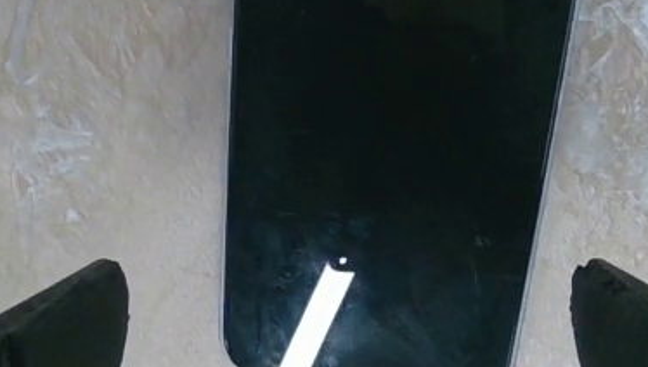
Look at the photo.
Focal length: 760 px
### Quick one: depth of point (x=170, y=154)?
0.181 metres

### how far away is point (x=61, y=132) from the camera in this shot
0.183 metres

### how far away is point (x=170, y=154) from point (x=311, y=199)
0.035 metres

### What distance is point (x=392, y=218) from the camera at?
0.173 metres

